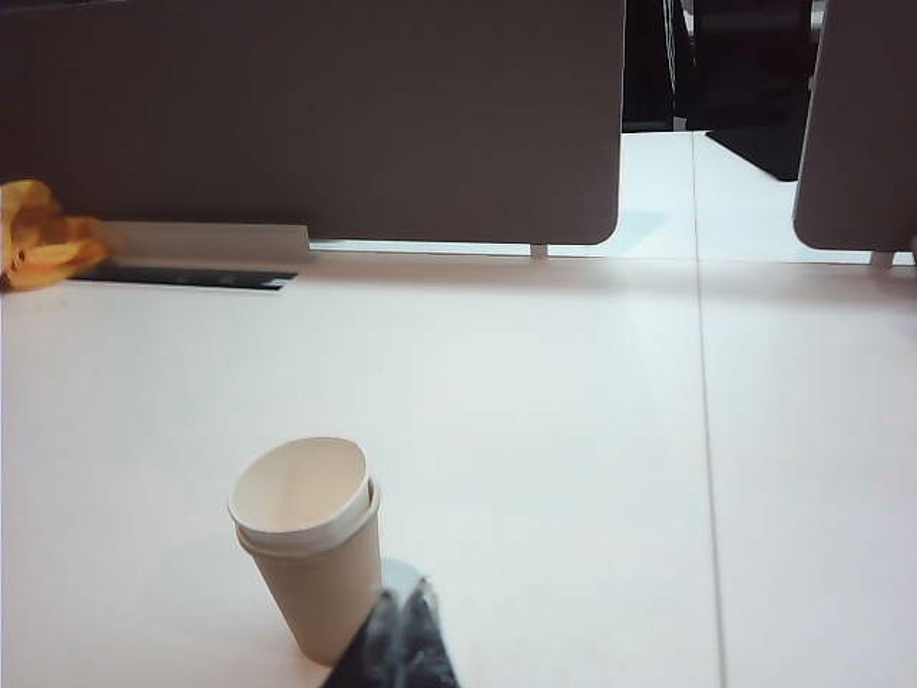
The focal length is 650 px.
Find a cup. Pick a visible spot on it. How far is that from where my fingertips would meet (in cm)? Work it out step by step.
Where the fingertips would meet: at (405, 595), depth ≈ 9.6 cm
Cup: at (304, 505), depth ≈ 38.6 cm
Ahead = object depth − fingertip depth = 38.6 − 9.6 = 29.0 cm
Right of the fingertips ≈ -8.7 cm
Down from the fingertips ≈ 5.9 cm
Total distance = √(ahead² + right² + down²) = √(29.0² + (-8.7)² + 5.9²) = 30.8 cm
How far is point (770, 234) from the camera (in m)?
0.876
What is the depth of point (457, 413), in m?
0.576
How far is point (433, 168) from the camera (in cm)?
84.3
